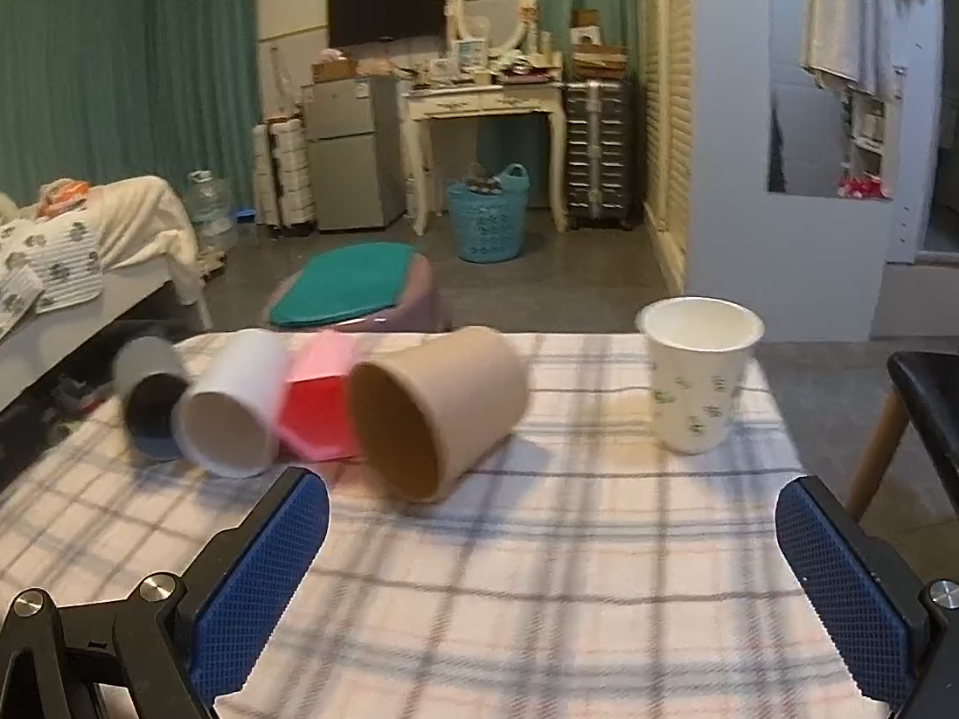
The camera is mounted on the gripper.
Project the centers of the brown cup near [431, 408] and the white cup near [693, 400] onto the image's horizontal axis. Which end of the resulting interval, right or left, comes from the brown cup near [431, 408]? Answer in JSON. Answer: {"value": "left"}
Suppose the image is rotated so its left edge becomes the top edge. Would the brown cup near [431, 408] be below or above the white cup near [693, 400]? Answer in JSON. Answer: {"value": "above"}
